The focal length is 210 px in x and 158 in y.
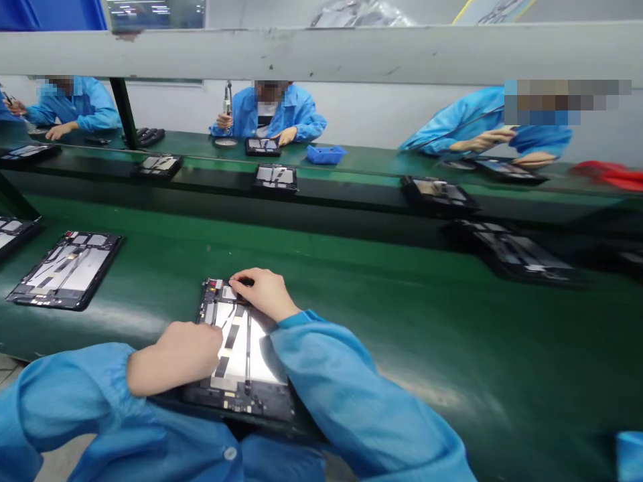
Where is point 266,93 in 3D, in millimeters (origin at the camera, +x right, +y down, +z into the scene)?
(-208, -876, 960)

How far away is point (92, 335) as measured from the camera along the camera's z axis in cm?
24.0

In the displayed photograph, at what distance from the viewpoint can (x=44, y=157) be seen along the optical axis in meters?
0.53

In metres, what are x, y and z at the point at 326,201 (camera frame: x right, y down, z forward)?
(0.016, -0.179, 0.841)

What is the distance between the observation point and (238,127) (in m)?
1.13

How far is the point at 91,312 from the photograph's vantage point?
0.26m

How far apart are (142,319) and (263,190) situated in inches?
25.27

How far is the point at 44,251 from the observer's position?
26.0 centimetres

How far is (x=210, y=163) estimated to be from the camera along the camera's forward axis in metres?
1.07

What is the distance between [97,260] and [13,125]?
1812 mm

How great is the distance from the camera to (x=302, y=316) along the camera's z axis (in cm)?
36.5

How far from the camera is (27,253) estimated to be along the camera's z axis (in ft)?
0.78

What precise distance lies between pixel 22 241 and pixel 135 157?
0.74 meters

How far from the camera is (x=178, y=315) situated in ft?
1.12

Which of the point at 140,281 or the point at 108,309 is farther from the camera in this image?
the point at 140,281

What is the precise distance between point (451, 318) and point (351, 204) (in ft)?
1.49

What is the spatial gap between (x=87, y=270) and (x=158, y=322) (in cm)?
22.0

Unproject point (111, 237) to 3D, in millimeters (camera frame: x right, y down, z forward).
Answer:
(-472, -7, 363)

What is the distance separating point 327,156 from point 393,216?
1.468 ft
